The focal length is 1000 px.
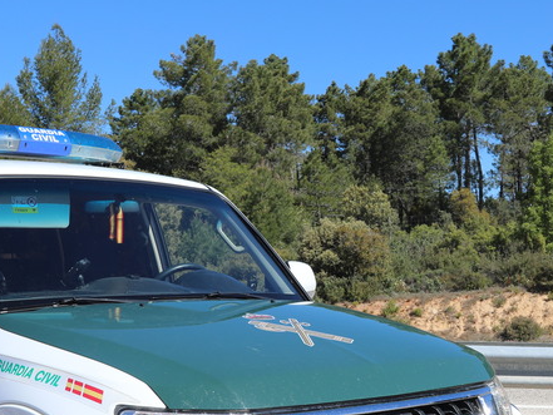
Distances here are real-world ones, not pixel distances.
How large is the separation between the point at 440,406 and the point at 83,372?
1158 mm

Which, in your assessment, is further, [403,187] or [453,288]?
[403,187]

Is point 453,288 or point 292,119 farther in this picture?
point 292,119

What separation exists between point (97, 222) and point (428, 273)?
105 ft

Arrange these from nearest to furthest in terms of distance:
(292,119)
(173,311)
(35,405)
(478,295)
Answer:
(35,405) < (173,311) < (478,295) < (292,119)

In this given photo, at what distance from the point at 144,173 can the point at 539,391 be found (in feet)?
22.8

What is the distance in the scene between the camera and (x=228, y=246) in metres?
4.69

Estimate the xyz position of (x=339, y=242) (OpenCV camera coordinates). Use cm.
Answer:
(235, 131, 3698)

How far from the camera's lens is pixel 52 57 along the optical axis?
4734 cm

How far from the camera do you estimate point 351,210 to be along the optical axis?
1875 inches

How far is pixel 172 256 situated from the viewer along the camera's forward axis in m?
4.55

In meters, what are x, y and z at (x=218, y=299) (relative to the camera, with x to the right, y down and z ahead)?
(-0.23, 0.38, 4.17)

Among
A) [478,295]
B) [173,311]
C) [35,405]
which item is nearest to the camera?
[35,405]

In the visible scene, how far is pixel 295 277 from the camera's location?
464cm

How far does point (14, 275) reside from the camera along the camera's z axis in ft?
12.8

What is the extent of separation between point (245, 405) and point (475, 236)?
1553 inches

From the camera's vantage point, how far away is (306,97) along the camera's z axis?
65.2 meters

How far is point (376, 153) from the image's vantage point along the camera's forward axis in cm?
6541

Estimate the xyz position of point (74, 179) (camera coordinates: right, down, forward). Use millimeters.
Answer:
(-856, -111, 4441)

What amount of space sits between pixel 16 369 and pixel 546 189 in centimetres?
3855

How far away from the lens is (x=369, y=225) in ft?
150

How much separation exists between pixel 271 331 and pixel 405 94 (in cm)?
6328

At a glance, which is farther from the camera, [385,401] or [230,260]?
[230,260]
